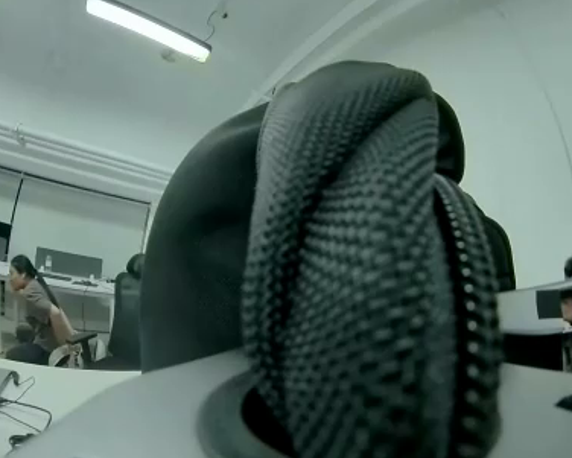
the spot at pixel (x=451, y=52) or the spot at pixel (x=213, y=95) farther away: the spot at pixel (x=213, y=95)
farther item, the spot at pixel (x=210, y=110) vs the spot at pixel (x=235, y=40): the spot at pixel (x=210, y=110)
the spot at pixel (x=516, y=247) depth from viewpoint: 2.0 ft
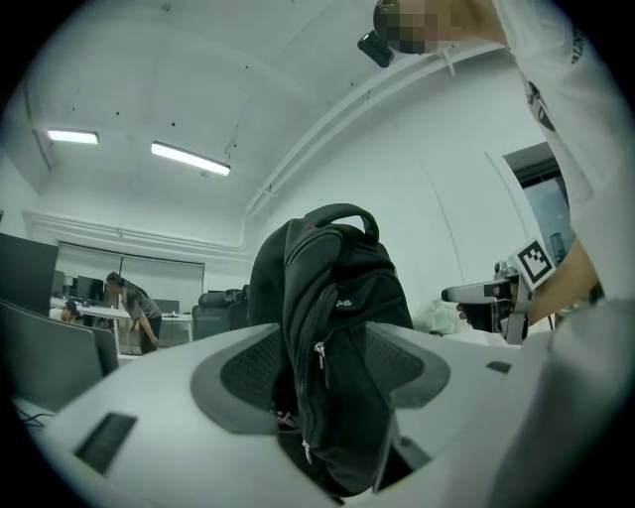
the spot at pixel (x=359, y=132) or the spot at pixel (x=426, y=144) farther away: the spot at pixel (x=359, y=132)
farther item, the spot at pixel (x=216, y=285) vs the spot at pixel (x=197, y=203): the spot at pixel (x=216, y=285)
the spot at pixel (x=261, y=199) depth from viewpoint: 8.3 ft
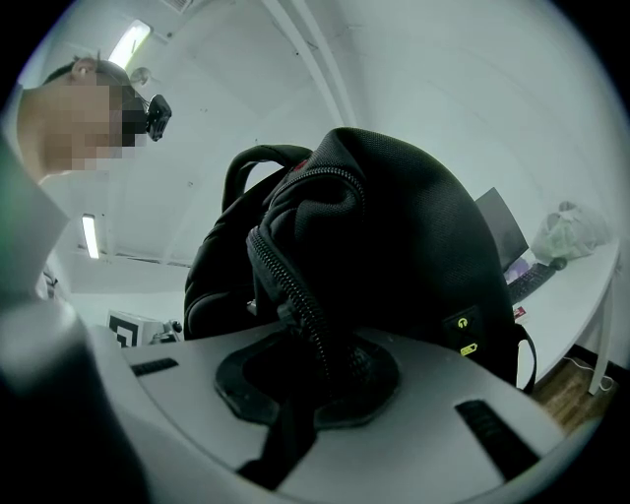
the spot at pixel (x=204, y=178) or the spot at pixel (x=199, y=140) farther away: the spot at pixel (x=204, y=178)
farther item, the spot at pixel (x=228, y=159) vs the spot at pixel (x=212, y=128): the spot at pixel (x=228, y=159)
the spot at pixel (x=224, y=130) depth from viewpoint: 4.8 ft
